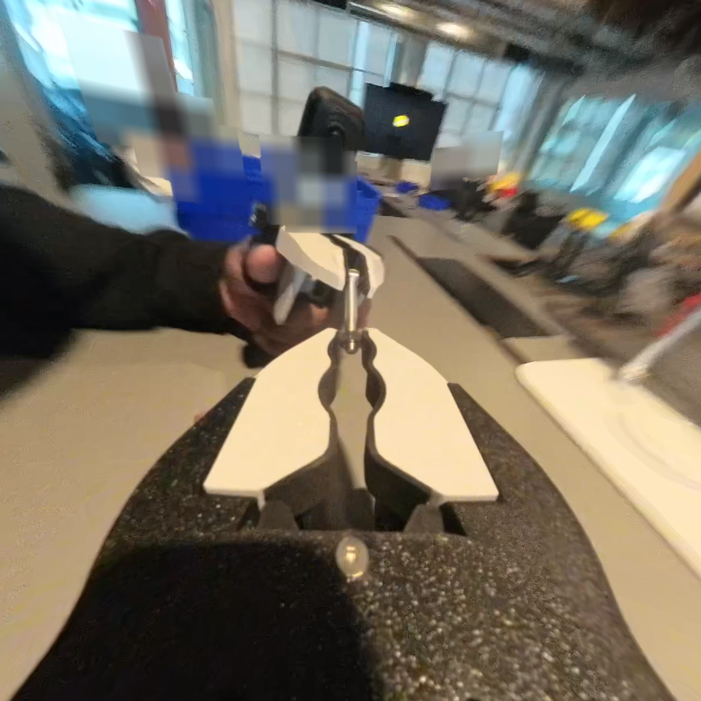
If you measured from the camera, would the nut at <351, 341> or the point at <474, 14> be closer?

the nut at <351, 341>

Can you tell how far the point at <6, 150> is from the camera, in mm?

about 2343 mm

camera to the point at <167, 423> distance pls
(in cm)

about 20.2 cm

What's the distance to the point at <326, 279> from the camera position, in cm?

about 14.1 cm

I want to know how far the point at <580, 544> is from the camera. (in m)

about 0.054 m

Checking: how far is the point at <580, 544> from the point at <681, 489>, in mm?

about 287 mm

